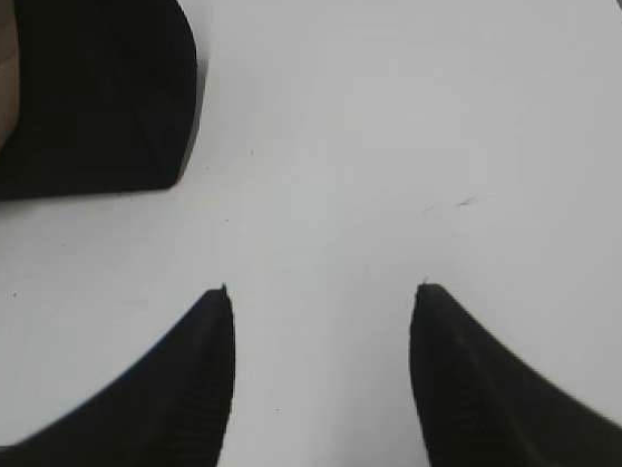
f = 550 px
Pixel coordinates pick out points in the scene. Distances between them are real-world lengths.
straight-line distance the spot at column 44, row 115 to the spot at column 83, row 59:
5.3 cm
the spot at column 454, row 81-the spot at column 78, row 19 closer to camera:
the spot at column 78, row 19
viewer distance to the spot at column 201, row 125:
45.1 cm
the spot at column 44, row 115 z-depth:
36.2 cm
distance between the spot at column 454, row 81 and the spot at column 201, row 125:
21.3 cm
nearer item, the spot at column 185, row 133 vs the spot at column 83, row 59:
the spot at column 83, row 59
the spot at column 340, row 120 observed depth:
43.9 cm
